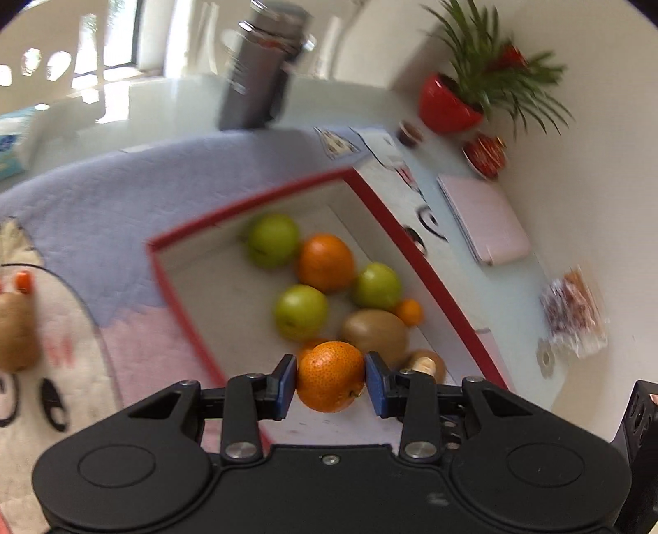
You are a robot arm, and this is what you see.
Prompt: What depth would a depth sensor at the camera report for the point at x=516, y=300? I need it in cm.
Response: 49.2 cm.

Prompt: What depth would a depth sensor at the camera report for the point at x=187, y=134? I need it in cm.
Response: 33.5 cm.

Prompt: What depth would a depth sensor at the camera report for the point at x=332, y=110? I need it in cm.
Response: 47.2 cm.

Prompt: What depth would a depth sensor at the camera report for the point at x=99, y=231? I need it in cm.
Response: 22.6 cm.

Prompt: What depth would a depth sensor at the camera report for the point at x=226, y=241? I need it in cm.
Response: 26.7 cm.

